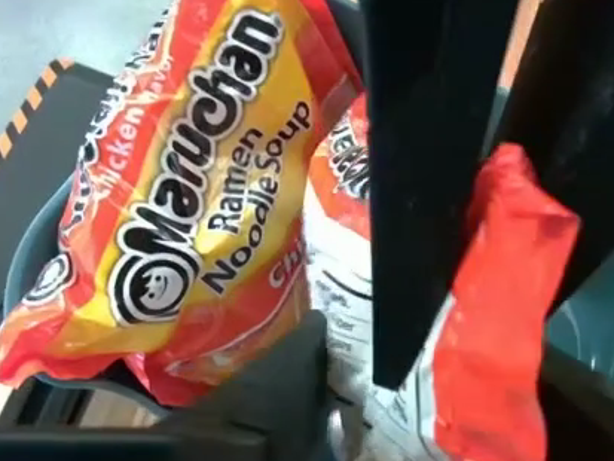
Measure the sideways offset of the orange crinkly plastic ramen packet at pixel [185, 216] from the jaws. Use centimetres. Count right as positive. -5.6
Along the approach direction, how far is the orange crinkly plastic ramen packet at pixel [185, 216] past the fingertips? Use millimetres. 22
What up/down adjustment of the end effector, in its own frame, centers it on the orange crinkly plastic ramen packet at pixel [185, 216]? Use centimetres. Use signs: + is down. -2.2
